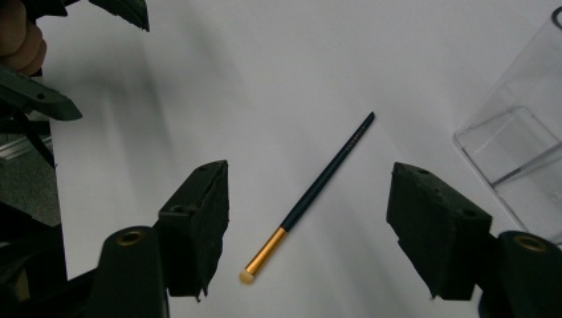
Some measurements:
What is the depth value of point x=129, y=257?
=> Close to 60 mm.
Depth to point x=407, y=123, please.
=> Looks like 214 mm.
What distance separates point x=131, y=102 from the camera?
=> Estimated at 264 mm.
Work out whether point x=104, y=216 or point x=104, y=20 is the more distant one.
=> Point x=104, y=20 is farther.
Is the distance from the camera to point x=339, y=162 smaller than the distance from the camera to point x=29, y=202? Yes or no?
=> yes
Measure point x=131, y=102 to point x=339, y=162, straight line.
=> approx 196 mm
